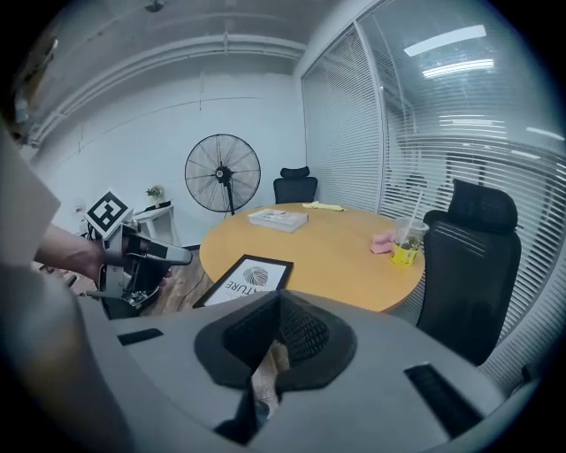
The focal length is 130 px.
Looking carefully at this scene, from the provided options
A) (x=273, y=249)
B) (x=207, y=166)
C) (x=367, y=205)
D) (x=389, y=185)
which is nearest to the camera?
(x=273, y=249)

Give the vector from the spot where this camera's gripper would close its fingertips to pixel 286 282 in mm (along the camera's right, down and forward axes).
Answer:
(16, 83, 184)

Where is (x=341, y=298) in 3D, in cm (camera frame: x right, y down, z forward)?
(12.1, 15.4, 23.9)

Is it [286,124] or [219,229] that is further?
[286,124]

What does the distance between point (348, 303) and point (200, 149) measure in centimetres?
150.9

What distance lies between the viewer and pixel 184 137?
136.5 centimetres

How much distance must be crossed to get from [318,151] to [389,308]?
61.00 inches

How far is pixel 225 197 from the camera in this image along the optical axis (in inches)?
52.89

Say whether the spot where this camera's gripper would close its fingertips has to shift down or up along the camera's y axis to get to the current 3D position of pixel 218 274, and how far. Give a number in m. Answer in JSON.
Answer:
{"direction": "down", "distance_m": 0.083}

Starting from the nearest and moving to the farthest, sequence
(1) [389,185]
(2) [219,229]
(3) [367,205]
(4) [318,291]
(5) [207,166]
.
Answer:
1. (4) [318,291]
2. (2) [219,229]
3. (1) [389,185]
4. (3) [367,205]
5. (5) [207,166]

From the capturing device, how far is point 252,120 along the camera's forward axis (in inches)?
59.58

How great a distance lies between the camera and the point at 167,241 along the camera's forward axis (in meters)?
1.665

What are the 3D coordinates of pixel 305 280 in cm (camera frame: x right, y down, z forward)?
(5.5, 13.5, 29.7)

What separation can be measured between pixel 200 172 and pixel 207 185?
151mm

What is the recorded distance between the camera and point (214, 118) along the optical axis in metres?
1.395

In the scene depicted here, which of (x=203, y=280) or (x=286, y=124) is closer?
(x=203, y=280)

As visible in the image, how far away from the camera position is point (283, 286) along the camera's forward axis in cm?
27.5

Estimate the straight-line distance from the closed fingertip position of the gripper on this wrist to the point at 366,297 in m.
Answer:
0.244

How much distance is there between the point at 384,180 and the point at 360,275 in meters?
0.793

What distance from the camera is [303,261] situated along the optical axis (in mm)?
367

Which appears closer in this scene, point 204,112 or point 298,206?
point 298,206

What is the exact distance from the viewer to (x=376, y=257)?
0.350 meters

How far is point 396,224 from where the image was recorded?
325 millimetres

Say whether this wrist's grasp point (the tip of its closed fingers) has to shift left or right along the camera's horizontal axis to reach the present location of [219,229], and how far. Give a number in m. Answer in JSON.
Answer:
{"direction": "left", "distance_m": 0.303}

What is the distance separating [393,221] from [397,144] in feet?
1.602

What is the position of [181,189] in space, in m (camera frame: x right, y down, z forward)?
(-1.377, -0.460, 1.557)

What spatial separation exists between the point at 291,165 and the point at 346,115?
0.941 metres
